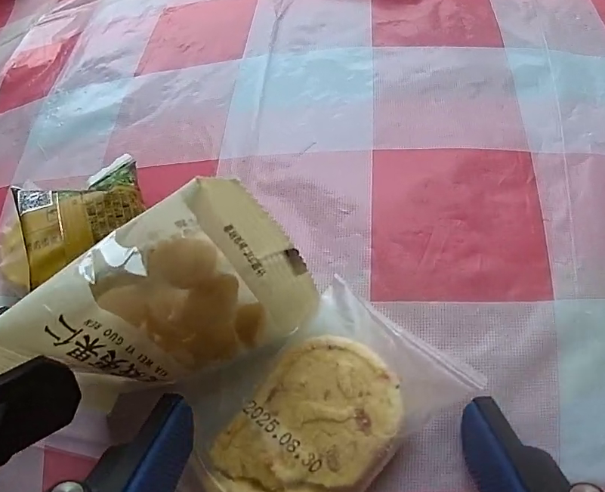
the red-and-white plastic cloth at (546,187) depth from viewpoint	0.14 metres
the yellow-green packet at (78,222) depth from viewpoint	0.13 metres
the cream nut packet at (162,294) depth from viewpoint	0.10 metres
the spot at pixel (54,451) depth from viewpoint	0.13 metres
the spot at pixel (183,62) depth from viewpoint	0.20 metres
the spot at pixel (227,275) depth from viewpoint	0.11 metres
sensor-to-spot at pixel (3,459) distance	0.08 metres
